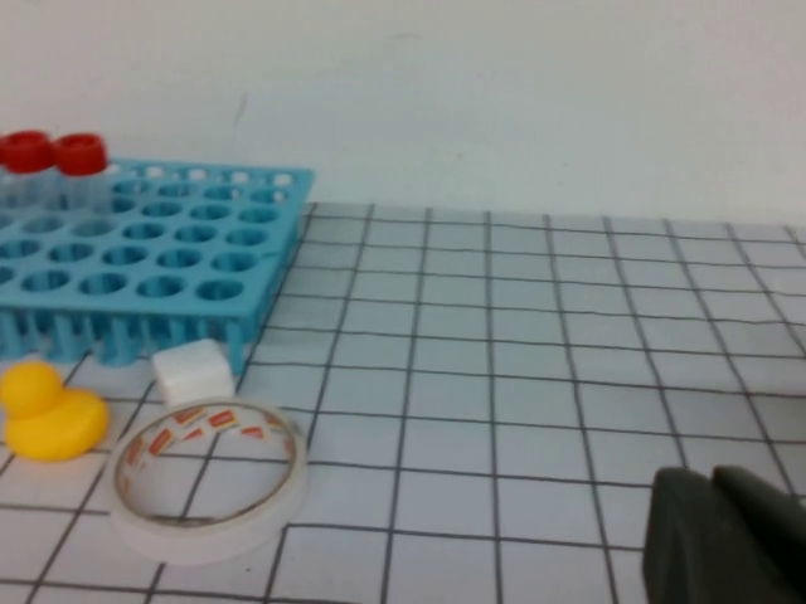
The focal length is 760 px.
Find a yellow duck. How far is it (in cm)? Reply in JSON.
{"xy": [57, 422], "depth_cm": 36.9}
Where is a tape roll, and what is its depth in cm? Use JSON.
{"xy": [185, 541], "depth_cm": 32.3}
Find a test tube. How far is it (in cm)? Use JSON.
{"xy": [82, 160], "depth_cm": 44.5}
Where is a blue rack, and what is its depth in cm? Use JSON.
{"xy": [180, 263], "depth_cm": 45.9}
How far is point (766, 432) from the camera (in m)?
0.415
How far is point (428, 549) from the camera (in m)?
0.341
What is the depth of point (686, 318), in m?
0.505
